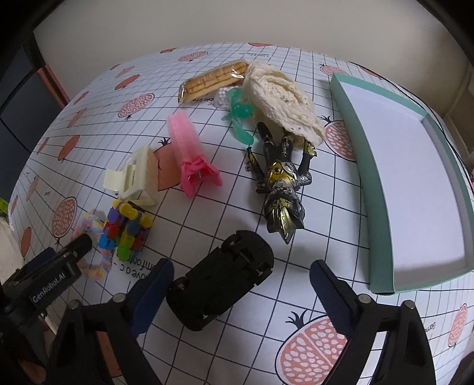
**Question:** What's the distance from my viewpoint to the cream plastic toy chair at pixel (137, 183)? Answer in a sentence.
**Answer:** The cream plastic toy chair at pixel (137, 183) appears at a camera distance of 13 cm.

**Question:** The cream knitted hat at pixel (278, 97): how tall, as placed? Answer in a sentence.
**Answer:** In this pose, the height of the cream knitted hat at pixel (278, 97) is 6 cm.

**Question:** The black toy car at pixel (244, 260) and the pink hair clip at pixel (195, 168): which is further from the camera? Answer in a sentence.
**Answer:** Seen from the camera, of the black toy car at pixel (244, 260) and the pink hair clip at pixel (195, 168) the further one is the pink hair clip.

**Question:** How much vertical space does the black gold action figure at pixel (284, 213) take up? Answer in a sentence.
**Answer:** The black gold action figure at pixel (284, 213) stands 3 cm high.

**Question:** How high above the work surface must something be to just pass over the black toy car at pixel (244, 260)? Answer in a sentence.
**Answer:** Measured up from the work surface, the highest point of the black toy car at pixel (244, 260) is at 3 cm.

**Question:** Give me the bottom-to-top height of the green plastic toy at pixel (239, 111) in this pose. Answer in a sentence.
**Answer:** As it sits, the green plastic toy at pixel (239, 111) is 4 cm tall.

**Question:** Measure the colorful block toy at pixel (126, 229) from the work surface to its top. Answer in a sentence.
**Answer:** In this pose, the height of the colorful block toy at pixel (126, 229) is 4 cm.

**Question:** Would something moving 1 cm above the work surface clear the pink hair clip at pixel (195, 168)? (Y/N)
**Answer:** N

